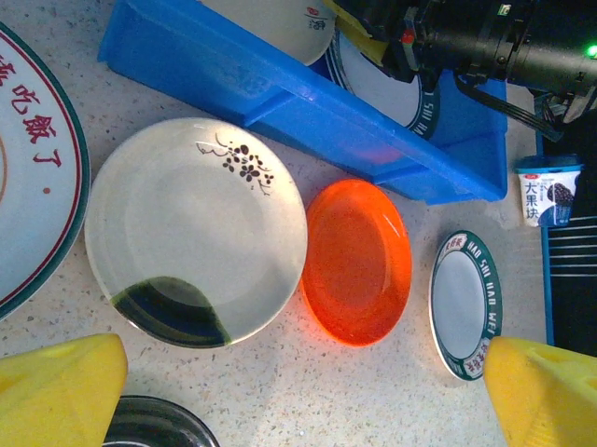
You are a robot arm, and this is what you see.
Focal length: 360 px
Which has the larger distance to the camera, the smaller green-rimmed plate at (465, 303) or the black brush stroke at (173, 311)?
The smaller green-rimmed plate.
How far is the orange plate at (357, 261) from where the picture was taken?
~0.347 metres.
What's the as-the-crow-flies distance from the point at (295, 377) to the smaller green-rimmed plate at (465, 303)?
~0.280 metres.
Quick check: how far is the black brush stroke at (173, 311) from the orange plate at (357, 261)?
~0.182 metres.
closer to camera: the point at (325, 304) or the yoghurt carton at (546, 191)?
The point at (325, 304).
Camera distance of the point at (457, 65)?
~0.256 metres.
